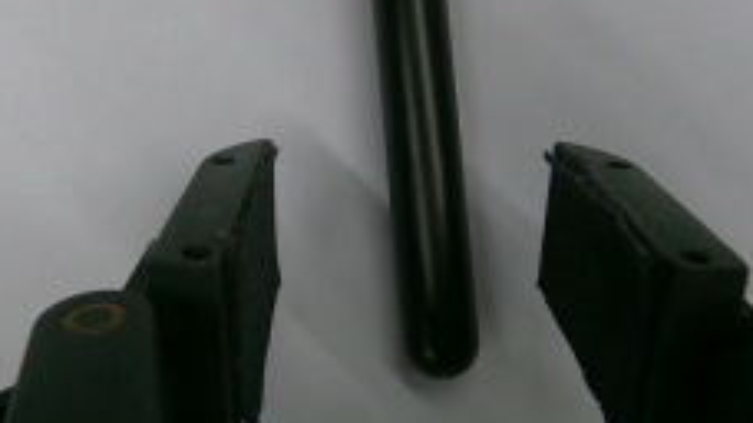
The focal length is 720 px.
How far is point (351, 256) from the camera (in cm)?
11.7
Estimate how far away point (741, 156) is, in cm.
11.9
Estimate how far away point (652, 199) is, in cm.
7.9
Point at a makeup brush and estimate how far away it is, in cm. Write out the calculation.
Position in the image: (417, 107)
Endpoints: (382, 78), (454, 71)
Size in the image = √((454 − 382)² + (78 − 71)²) = 72 px
Physical size ≈ 1.1 cm
Depth = focal length × physical size ÷ size in the image = 720 × 1.1 ÷ 72 = 11.0 cm
